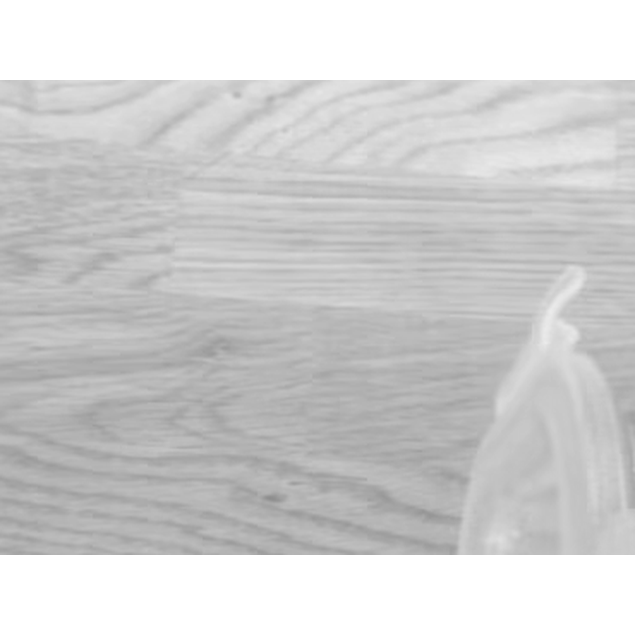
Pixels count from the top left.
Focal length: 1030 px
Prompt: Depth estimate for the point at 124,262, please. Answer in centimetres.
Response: ~34.7cm

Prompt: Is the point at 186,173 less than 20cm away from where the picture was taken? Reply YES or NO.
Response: NO

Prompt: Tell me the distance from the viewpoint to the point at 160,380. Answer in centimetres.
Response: ~33.9cm

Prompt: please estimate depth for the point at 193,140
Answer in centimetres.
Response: ~35.7cm

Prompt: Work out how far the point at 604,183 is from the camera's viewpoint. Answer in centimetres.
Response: ~35.7cm

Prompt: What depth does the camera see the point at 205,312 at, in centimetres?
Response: ~34.4cm

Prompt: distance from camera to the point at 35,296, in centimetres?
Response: ~34.4cm

